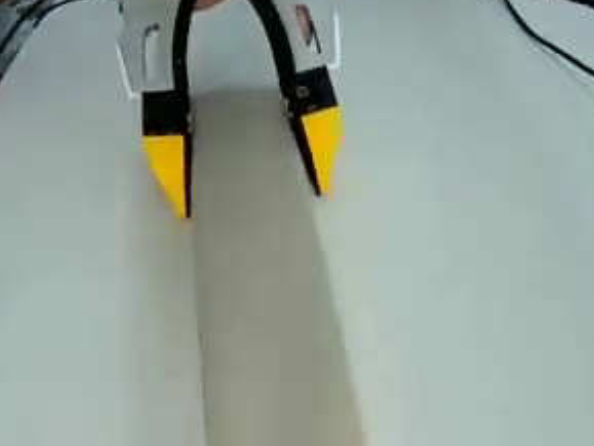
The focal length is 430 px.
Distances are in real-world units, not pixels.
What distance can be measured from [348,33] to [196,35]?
0.135 meters

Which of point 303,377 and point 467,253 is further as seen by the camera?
point 467,253

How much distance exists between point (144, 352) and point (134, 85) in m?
0.127

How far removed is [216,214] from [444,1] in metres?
0.425

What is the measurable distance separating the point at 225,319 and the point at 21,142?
0.230 m

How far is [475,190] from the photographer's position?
0.254m

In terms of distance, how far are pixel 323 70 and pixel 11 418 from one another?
0.738 feet

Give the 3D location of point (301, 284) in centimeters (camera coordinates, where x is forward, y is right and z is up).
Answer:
(18.7, 0.2, -2.7)

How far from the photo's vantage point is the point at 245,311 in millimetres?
178

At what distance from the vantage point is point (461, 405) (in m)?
0.171

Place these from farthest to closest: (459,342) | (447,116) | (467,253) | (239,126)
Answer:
(447,116), (239,126), (467,253), (459,342)

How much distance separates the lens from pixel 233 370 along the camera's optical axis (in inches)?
6.39

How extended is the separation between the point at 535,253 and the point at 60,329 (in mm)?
261

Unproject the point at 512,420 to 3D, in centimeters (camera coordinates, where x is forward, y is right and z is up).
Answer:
(16.7, 10.1, -8.5)

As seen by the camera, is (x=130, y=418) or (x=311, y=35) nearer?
(x=130, y=418)

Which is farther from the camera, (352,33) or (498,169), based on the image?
(352,33)

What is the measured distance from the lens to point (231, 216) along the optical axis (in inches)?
8.23

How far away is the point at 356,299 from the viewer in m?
0.203

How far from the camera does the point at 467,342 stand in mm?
191

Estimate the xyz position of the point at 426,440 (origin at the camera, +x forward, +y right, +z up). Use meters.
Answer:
(0.161, 0.056, -0.089)

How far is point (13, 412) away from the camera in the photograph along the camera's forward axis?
15.8cm

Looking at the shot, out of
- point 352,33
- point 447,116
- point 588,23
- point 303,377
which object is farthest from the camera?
point 588,23

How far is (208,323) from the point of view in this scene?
17.7cm
